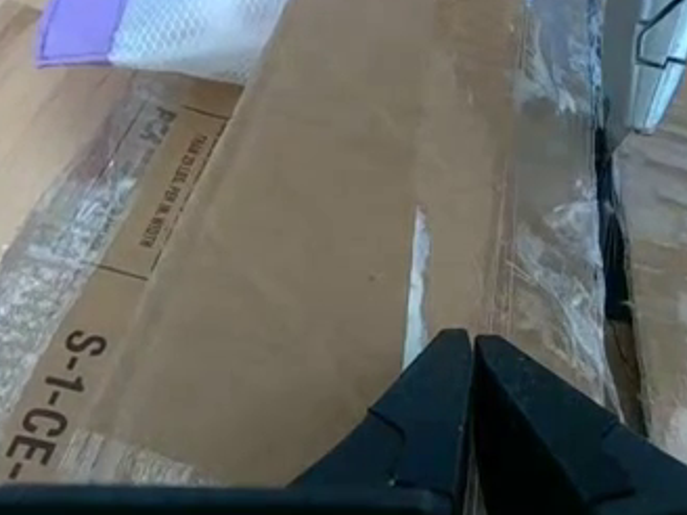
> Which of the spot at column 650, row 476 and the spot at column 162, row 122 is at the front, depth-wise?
the spot at column 650, row 476
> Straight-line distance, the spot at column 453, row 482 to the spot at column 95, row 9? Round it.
12 inches
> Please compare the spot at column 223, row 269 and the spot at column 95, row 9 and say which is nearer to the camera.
the spot at column 223, row 269
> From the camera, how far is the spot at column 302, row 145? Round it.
6 inches
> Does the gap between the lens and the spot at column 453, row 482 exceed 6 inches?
no
